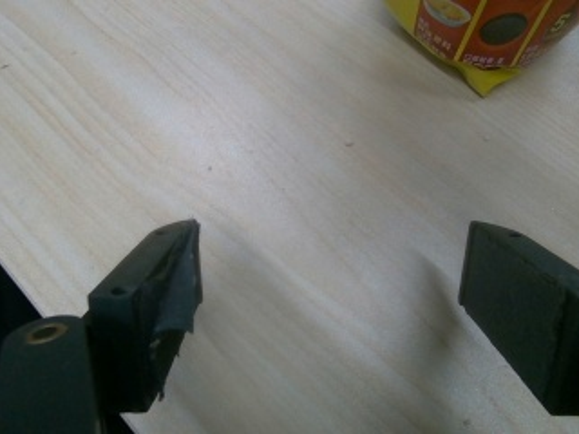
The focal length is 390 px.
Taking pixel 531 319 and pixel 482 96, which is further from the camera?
pixel 482 96

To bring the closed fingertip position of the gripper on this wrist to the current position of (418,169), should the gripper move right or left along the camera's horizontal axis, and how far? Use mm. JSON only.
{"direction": "right", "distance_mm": 32}

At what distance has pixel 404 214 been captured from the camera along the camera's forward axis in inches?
4.84

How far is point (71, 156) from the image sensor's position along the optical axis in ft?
0.427

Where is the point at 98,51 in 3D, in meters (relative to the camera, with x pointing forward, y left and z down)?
(0.145, 0.071, -0.061)

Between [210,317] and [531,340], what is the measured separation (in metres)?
0.079

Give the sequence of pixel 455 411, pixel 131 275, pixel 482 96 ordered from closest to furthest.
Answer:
pixel 131 275 < pixel 455 411 < pixel 482 96

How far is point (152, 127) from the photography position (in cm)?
13.4

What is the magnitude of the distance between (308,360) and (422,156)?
75 millimetres

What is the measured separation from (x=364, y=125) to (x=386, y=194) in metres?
0.026

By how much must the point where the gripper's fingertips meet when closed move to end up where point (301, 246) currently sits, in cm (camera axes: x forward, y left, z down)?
(0.7, 0.7, 0.3)

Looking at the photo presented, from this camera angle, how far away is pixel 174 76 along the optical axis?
0.463 feet

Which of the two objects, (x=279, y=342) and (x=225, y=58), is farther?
(x=225, y=58)

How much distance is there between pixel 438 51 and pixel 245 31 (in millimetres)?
70

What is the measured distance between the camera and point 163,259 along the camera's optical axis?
0.070 m

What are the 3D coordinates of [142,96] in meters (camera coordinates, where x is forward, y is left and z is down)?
(0.138, 0.052, -0.042)

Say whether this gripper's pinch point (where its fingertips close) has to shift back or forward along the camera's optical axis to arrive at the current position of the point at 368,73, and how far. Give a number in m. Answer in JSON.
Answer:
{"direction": "forward", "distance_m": 0.029}

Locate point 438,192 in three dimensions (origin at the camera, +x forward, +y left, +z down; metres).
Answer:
(0.126, -0.048, -0.008)

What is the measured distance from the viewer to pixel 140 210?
0.124 metres

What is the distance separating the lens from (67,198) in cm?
12.5

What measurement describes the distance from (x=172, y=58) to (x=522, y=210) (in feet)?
0.430

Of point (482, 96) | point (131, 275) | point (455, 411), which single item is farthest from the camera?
point (482, 96)

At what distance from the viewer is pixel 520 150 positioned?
0.429 feet

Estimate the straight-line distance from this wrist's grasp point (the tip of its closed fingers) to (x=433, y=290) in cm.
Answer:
3.6

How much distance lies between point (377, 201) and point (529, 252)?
0.054 m

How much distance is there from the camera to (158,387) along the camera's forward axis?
66 millimetres

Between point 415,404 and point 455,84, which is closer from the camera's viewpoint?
point 415,404
